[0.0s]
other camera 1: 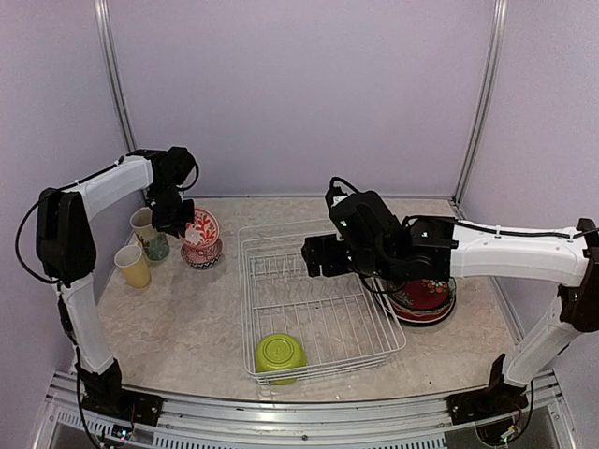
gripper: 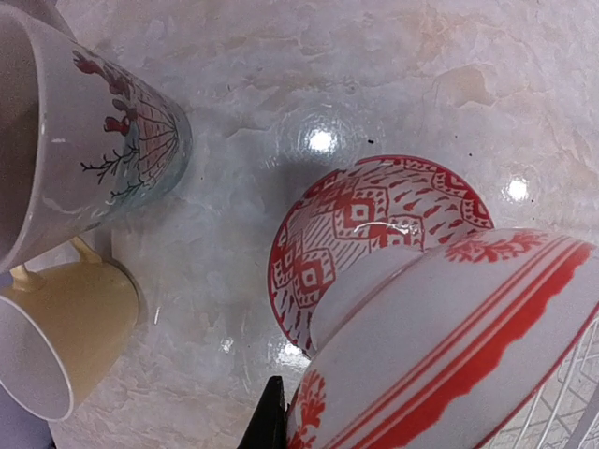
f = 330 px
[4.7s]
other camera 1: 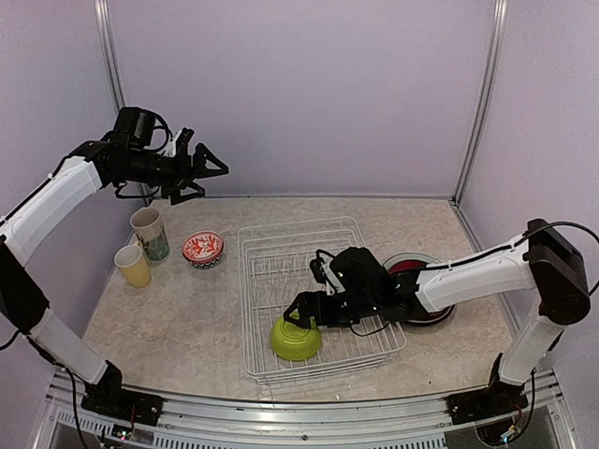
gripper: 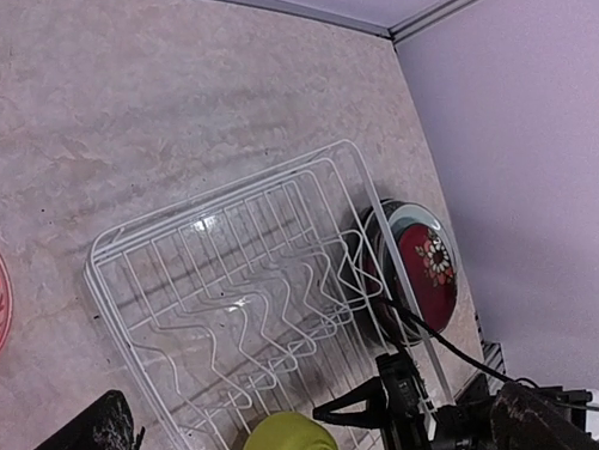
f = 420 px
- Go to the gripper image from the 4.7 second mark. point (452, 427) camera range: 35.1 centimeters
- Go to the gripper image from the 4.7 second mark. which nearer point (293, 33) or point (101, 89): point (101, 89)
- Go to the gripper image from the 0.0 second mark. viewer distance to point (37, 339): 14.5 centimeters
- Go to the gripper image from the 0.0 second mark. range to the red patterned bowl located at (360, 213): 13.6 centimeters
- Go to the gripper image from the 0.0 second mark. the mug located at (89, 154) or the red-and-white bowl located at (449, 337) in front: the red-and-white bowl
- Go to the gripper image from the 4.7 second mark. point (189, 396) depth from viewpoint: 38.1 centimeters
